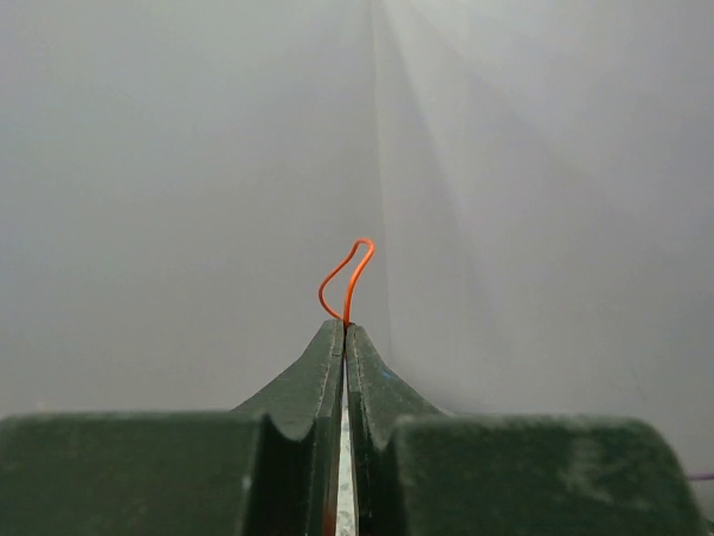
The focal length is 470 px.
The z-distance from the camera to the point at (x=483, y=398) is 103 cm.
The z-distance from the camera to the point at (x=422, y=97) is 91 cm.
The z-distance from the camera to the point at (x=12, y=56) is 54 cm.
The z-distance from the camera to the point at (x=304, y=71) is 84 cm.
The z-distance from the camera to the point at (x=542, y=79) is 74 cm.
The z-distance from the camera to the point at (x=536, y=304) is 87 cm.
